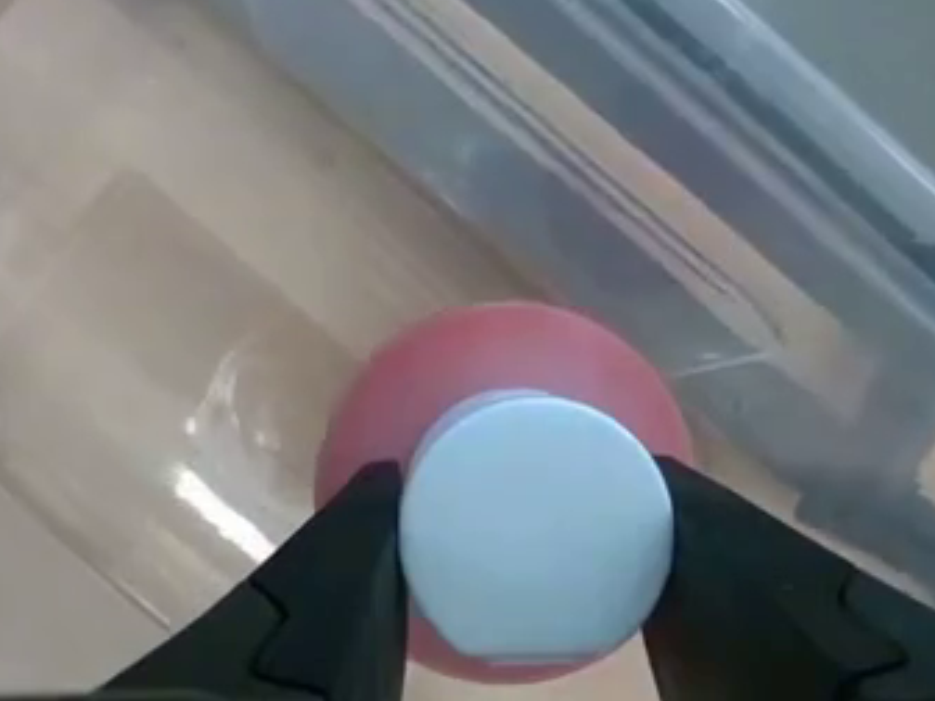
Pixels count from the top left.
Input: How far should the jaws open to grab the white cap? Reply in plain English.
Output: Around 2.6 centimetres across.
